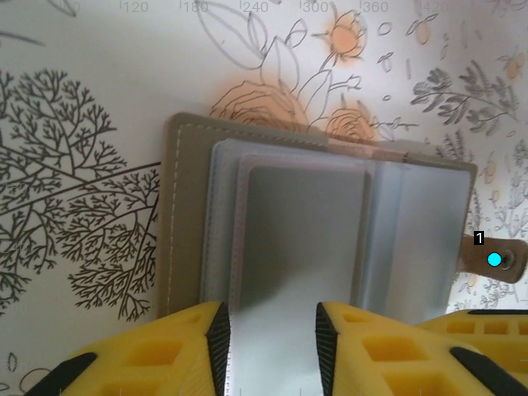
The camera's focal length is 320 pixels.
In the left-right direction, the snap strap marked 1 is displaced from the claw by 11.7 centimetres right.
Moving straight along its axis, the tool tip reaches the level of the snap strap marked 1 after 6.7 centimetres.
